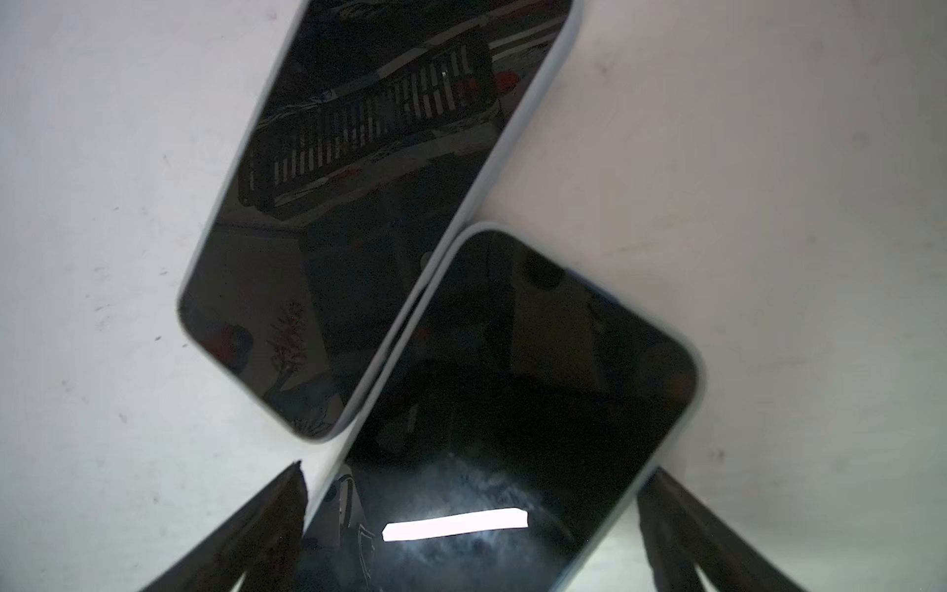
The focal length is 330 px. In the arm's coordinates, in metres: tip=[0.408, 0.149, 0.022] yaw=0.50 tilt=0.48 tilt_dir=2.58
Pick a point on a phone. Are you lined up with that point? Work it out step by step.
Phone: at (399, 105)
Where the gripper would land: (474, 478)
Gap right in the image ≈ -0.022 m
Gap up in the image ≈ 0.100 m
Image right, in the arm's axes = (cos(yaw), sin(yaw)) = (cos(0.50), sin(0.50)) = (0.878, 0.479)
Image up, in the arm's axes = (-sin(yaw), cos(yaw)) = (-0.479, 0.878)
Move = gap right × image right + gap up × image up = -0.022 × (0.878, 0.479) + 0.100 × (-0.479, 0.878) = (-0.067, 0.077) m
New position = tip + move = (0.408, 0.149) + (-0.067, 0.077) = (0.341, 0.226) m
Distance to move = √((-0.067)² + 0.077²) = 0.102 m
Lined up (within 0.02 m)? 0.102 ≥ 0.02, so no
